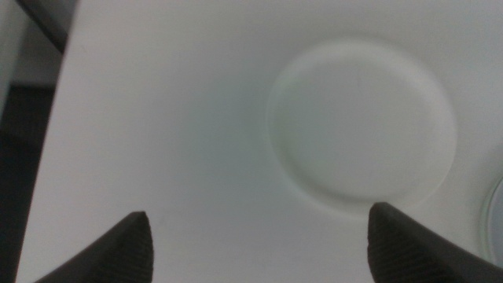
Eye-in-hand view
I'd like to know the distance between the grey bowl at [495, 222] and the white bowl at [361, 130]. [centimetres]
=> Measured in 3D, the distance from the grey bowl at [495, 222] to the white bowl at [361, 130] is 15.1 cm.
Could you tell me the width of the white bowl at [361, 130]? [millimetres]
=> The real-world width of the white bowl at [361, 130] is close to 190 mm.
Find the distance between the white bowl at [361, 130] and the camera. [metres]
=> The depth of the white bowl at [361, 130] is 0.363 m.
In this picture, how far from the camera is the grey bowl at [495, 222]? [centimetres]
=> The range from the camera to the grey bowl at [495, 222] is 34.0 cm.
